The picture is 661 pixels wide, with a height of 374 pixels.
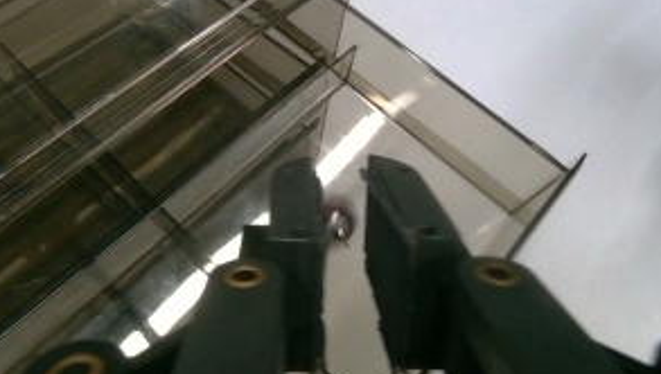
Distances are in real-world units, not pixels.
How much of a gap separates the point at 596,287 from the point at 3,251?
246 millimetres

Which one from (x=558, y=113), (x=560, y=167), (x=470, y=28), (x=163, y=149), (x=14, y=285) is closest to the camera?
(x=560, y=167)

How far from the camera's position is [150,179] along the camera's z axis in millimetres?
210

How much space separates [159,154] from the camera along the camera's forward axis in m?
0.215

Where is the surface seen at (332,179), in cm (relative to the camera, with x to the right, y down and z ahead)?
(0.0, -0.4, 22.1)

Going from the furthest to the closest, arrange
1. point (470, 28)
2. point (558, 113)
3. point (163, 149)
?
point (470, 28), point (558, 113), point (163, 149)

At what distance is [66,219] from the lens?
198 millimetres

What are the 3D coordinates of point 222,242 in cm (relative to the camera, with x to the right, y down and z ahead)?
(-4.4, 2.2, 19.5)

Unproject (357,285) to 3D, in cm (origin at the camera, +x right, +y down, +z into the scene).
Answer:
(1.0, 3.9, 20.0)

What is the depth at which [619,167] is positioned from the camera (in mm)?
246

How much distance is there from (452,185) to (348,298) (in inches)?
2.85

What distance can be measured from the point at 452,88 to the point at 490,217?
0.112 meters

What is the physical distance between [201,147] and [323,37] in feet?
0.312

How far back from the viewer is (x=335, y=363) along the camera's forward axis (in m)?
0.185

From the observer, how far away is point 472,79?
261 mm

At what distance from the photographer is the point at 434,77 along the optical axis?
0.421ft

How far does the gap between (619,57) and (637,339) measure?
15.8cm

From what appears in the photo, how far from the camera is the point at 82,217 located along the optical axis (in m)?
0.200

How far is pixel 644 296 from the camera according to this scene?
0.709 feet

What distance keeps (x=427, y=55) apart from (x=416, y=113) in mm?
135

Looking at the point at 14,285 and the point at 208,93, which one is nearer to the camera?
the point at 14,285

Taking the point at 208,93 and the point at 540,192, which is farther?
the point at 208,93
